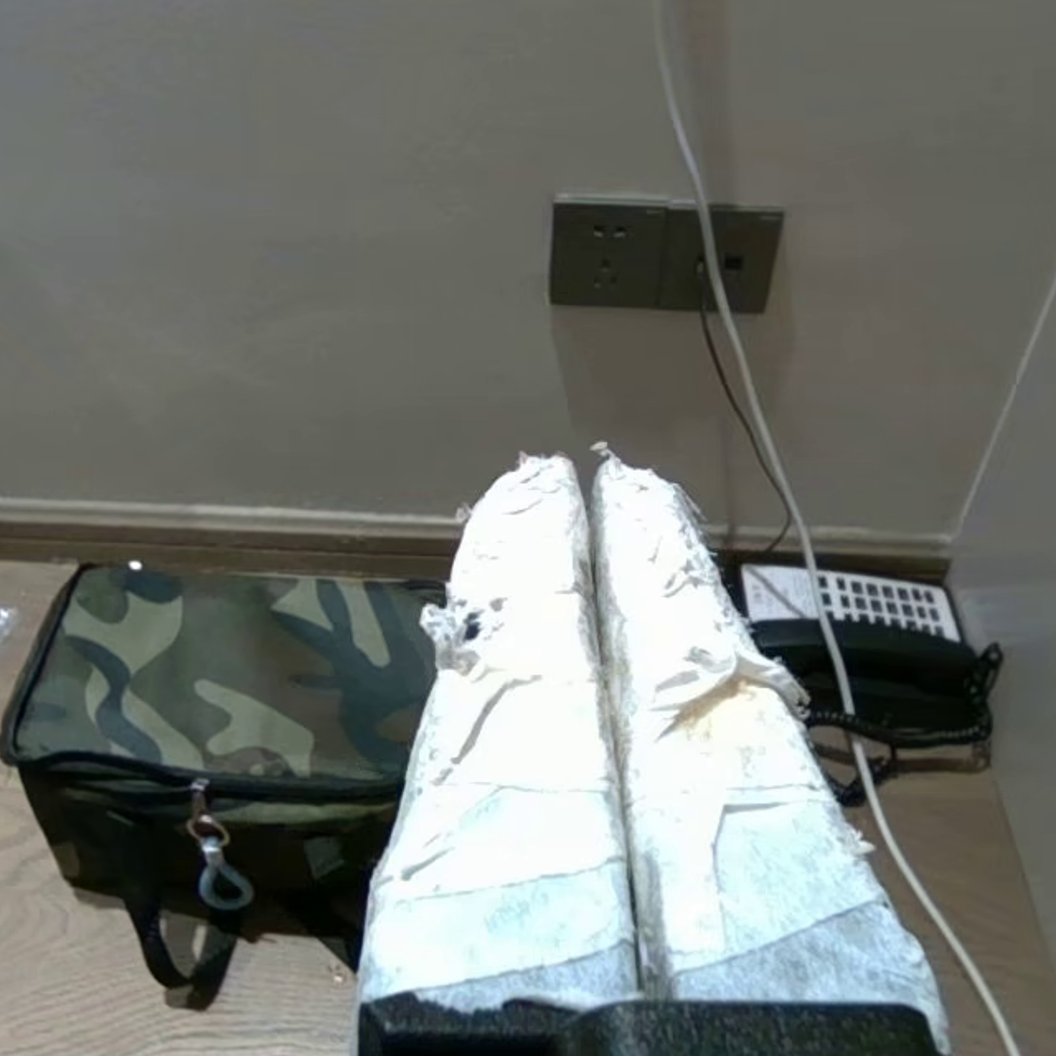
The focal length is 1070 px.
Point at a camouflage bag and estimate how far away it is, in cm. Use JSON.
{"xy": [213, 715], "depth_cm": 73.9}
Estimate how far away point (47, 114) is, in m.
0.765
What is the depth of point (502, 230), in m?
0.815
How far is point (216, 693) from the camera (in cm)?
75.3
